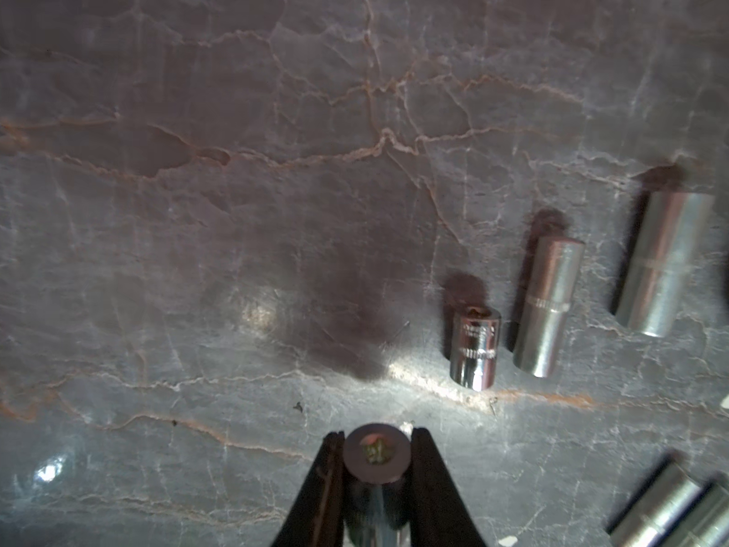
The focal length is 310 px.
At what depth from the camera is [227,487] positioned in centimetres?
13.9

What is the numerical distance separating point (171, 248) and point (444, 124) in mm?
106

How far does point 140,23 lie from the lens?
9.8cm

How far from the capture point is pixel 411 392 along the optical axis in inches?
5.02

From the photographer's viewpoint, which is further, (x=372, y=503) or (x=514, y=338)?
(x=514, y=338)

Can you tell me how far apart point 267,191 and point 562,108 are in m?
0.11

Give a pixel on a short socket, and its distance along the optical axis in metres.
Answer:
[474,347], 0.106 metres

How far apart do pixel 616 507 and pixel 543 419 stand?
2.47 inches

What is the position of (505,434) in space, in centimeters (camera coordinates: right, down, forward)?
(6.2, 6.6, 13.2)

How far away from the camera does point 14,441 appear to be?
13.3 centimetres

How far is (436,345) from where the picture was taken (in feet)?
0.40

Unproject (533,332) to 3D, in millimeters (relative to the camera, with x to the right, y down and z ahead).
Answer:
(62, 20, 109)

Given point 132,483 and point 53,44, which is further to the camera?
point 132,483

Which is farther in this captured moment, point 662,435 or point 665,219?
point 662,435

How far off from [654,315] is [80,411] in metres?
0.22

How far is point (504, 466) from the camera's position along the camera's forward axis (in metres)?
0.14

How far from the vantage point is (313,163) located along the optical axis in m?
0.11

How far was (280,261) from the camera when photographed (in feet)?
0.38
